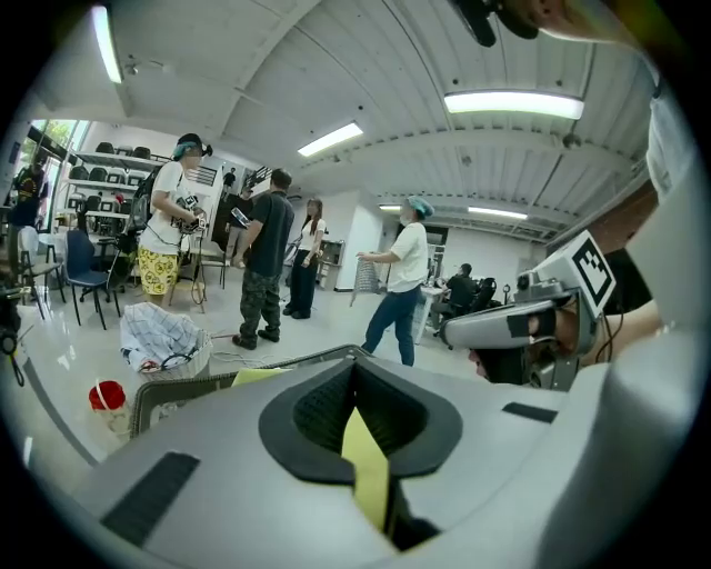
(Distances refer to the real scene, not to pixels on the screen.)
measured distance the spot at (214, 311) to the spot at (234, 323) = 0.4 m
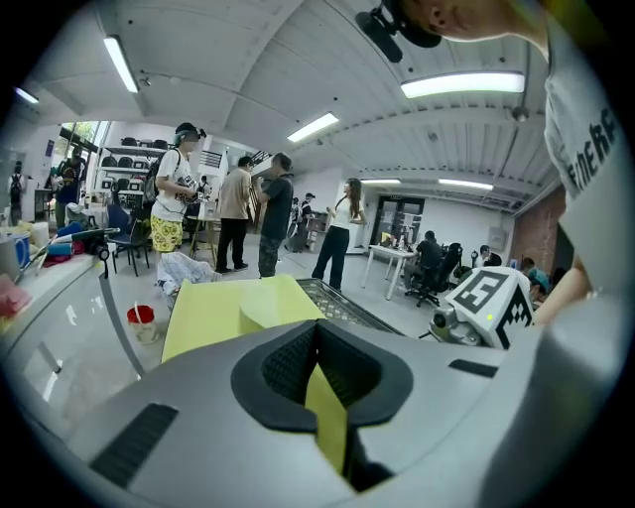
measured distance the spot at (353, 259) to the spot at (310, 188) = 2.7 m
